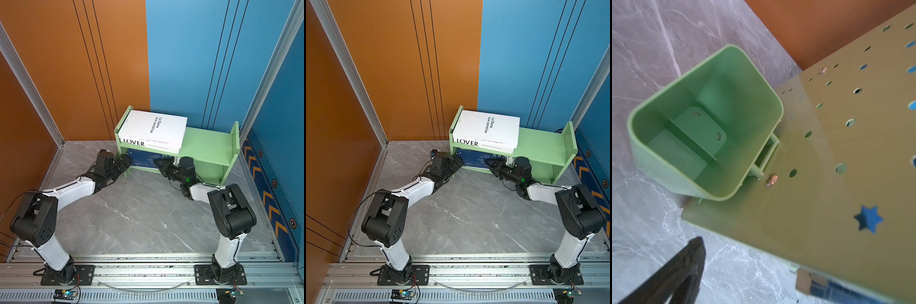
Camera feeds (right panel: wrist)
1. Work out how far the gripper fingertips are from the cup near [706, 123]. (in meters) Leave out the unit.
0.155
